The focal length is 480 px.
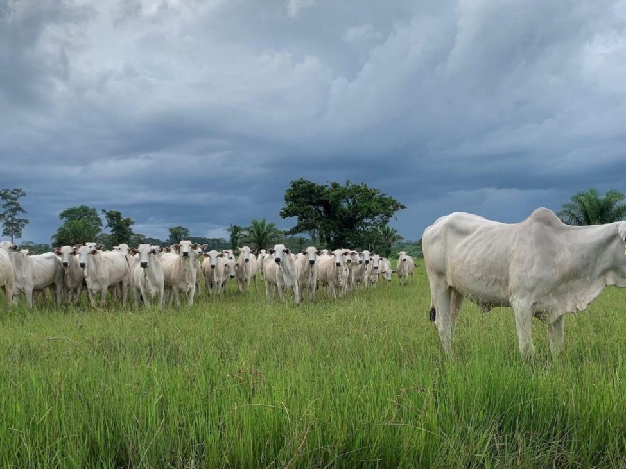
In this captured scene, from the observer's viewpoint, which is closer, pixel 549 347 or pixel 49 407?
pixel 49 407

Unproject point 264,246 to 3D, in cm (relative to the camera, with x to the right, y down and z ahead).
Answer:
(-555, 133, 5462)

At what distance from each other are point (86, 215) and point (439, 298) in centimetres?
6885

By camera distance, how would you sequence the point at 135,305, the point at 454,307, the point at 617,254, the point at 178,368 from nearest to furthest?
1. the point at 178,368
2. the point at 617,254
3. the point at 454,307
4. the point at 135,305

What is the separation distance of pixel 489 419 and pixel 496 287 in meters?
2.78

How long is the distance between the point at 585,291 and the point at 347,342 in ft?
9.05

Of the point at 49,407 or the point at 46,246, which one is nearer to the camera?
the point at 49,407

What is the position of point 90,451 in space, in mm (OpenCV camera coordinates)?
(-1370, 1339, 2870)

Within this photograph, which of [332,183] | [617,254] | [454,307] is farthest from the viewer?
[332,183]

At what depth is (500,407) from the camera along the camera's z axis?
11.8 feet

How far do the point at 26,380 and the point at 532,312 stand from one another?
5217 mm

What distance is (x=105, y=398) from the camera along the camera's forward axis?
3291 millimetres

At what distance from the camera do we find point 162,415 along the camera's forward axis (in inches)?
128

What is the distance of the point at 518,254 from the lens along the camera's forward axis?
224 inches

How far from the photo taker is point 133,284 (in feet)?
43.8

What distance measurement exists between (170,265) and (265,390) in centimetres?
1188

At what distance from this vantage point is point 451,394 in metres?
3.56

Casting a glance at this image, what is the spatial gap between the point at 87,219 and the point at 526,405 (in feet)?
221

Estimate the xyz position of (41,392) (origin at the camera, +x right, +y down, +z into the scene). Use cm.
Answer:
(-207, 120, 352)

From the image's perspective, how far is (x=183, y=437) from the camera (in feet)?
9.56

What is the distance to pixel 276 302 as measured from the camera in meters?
14.2

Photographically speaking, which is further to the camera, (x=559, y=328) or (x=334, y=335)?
(x=334, y=335)

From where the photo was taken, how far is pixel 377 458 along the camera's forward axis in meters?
2.79
